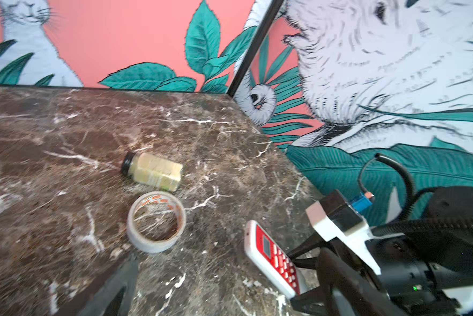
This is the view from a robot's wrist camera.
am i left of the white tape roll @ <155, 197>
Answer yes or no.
No.
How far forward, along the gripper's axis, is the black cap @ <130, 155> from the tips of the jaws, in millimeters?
Around 235 mm forward.
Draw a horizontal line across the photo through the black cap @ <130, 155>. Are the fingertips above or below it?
In the photo, the fingertips are below the black cap @ <130, 155>.
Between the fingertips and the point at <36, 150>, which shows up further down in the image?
The fingertips are further down in the image.
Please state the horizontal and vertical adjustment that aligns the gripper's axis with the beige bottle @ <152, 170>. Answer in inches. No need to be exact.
The sideways and vertical offset from the gripper's axis to the beige bottle @ <152, 170> is 5 in to the left and 3 in down.
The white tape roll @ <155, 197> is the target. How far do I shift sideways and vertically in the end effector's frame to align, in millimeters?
The gripper should go 124 mm to the left and 121 mm down.
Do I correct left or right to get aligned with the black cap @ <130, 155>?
The answer is left.
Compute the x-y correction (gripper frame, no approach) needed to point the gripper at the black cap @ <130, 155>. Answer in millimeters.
Aligning the claw with the black cap @ <130, 155> in the gripper's frame takes 170 mm to the left and 59 mm down.
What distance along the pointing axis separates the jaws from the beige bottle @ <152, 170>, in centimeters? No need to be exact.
22 cm.
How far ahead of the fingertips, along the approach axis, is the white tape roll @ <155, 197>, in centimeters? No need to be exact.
Around 20 cm forward.
